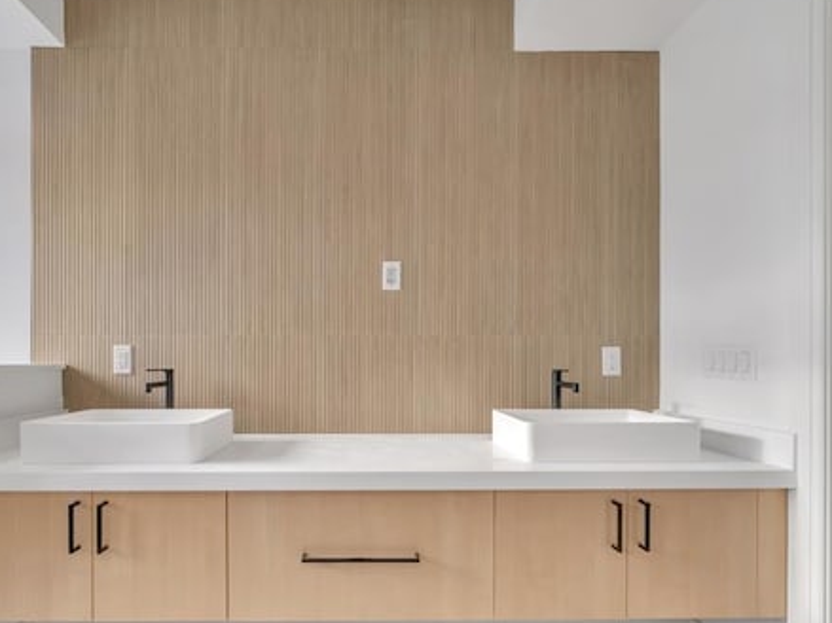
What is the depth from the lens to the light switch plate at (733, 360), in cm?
181.7
